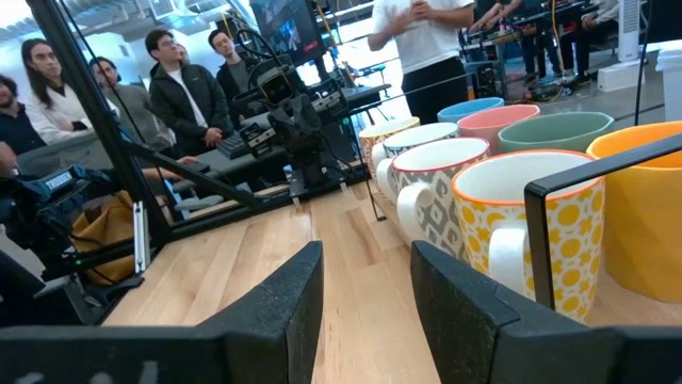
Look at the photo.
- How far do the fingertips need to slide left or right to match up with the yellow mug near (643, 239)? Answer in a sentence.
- The lateral shift required before the jaws line up with the yellow mug near (643, 239) is 18.0 cm to the right.
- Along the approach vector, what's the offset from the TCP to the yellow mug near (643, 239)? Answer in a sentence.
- To be level with the yellow mug near (643, 239), the gripper must still advance 9.4 cm.
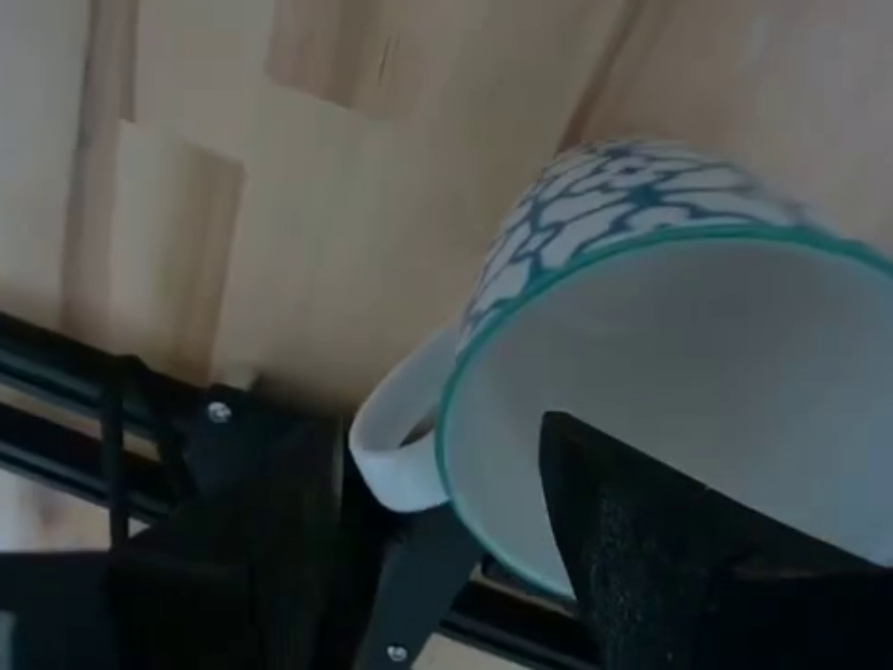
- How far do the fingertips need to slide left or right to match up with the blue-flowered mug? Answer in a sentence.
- The lateral shift required before the jaws line up with the blue-flowered mug is 7.5 cm to the right.
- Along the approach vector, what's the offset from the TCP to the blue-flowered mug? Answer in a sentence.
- To be level with the blue-flowered mug, the gripper must still advance 1.4 cm.
